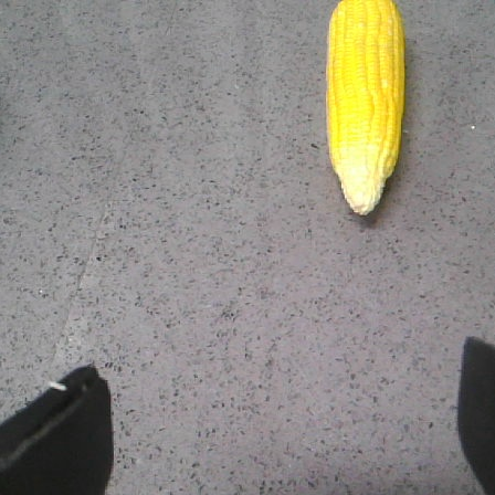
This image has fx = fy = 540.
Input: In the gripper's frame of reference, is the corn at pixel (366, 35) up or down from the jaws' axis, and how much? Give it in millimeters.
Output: You'd move 78 millimeters up.
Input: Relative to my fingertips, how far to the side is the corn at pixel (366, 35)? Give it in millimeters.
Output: Something like 51 millimeters right.
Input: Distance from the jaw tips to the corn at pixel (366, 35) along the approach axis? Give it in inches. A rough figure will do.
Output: About 11 inches.
